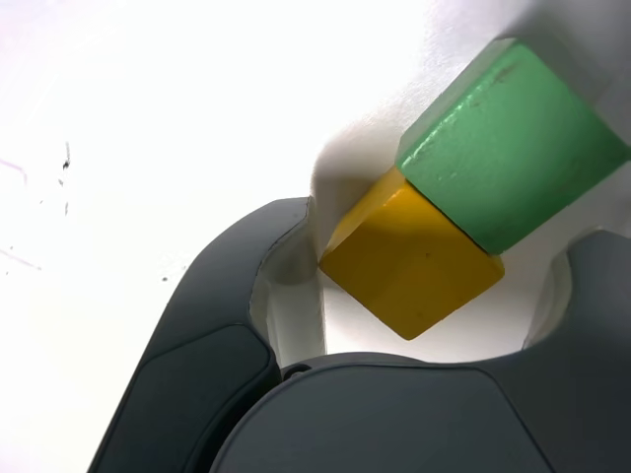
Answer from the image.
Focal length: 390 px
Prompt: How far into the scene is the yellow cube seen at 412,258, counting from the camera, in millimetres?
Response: Around 109 millimetres.

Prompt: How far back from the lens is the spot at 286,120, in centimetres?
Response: Around 14.7 centimetres.

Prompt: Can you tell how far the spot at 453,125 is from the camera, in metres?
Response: Around 0.091 metres.

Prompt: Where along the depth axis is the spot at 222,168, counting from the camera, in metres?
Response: Around 0.163 metres.

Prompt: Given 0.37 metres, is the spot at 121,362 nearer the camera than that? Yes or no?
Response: Yes.

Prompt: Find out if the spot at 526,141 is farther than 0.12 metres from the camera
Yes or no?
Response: No.

